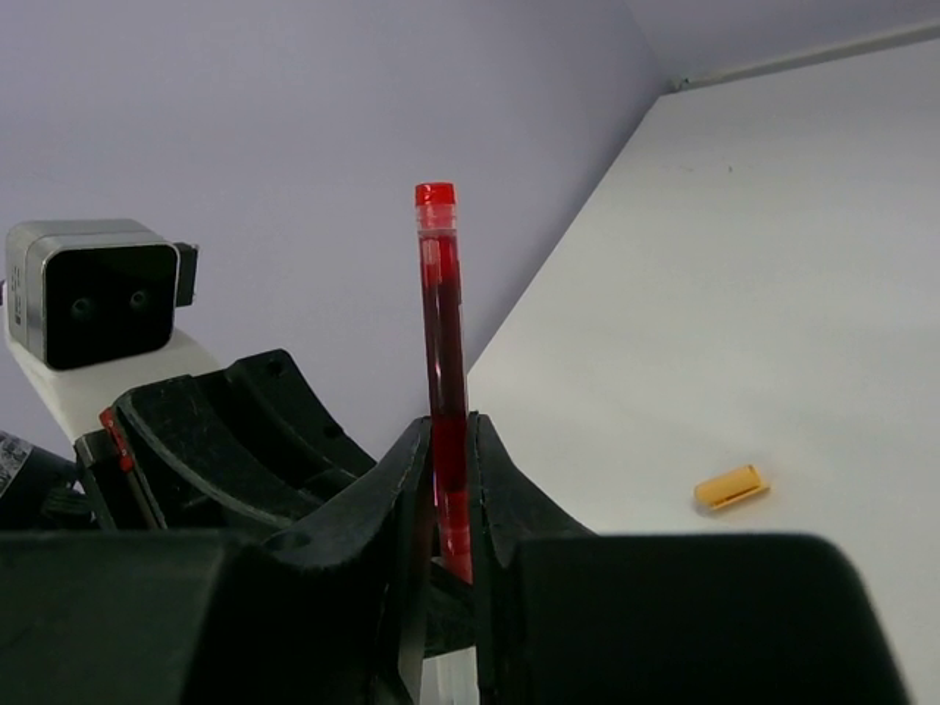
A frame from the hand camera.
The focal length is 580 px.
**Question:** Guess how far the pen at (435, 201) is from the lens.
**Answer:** 143 mm

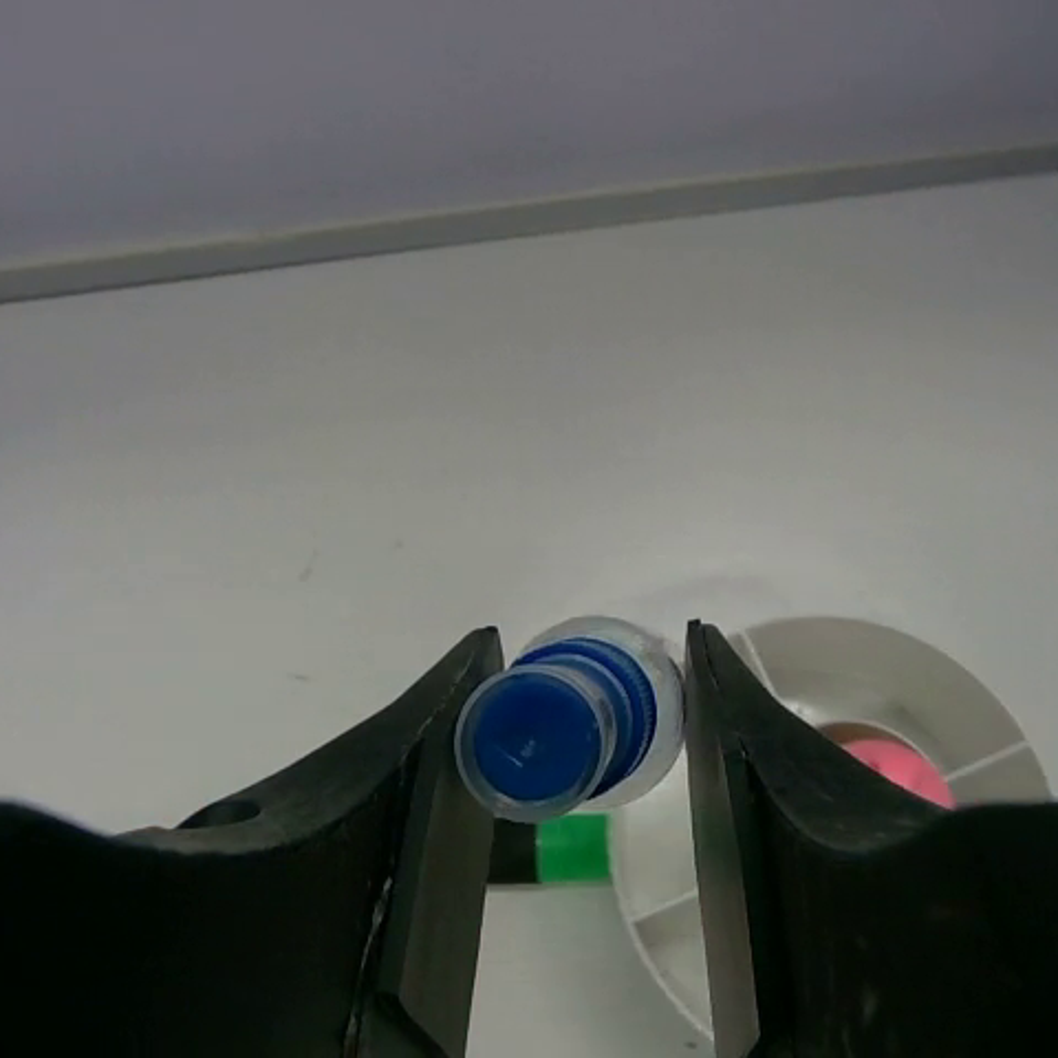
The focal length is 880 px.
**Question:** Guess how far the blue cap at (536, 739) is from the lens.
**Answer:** 104 mm

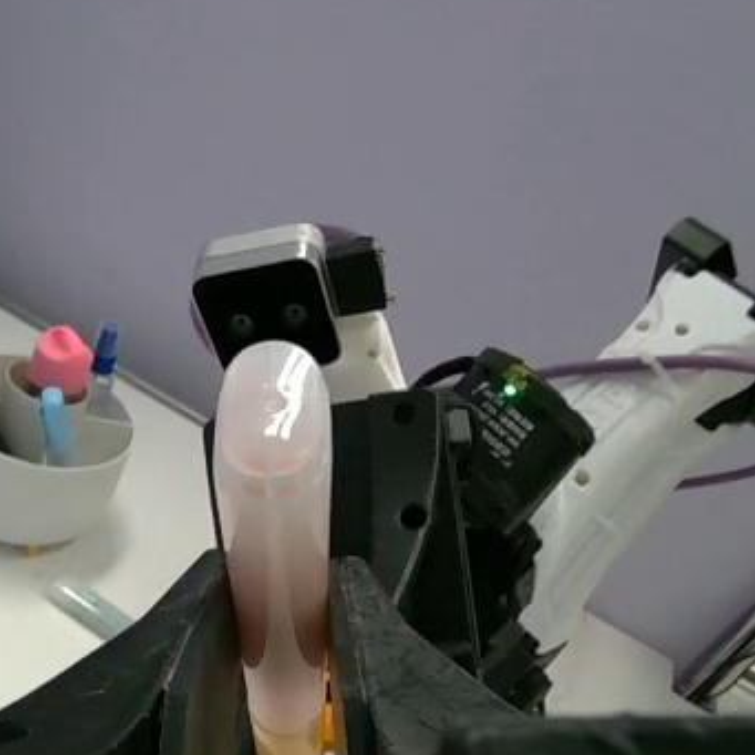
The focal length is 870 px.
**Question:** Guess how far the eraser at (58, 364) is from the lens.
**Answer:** 623 mm

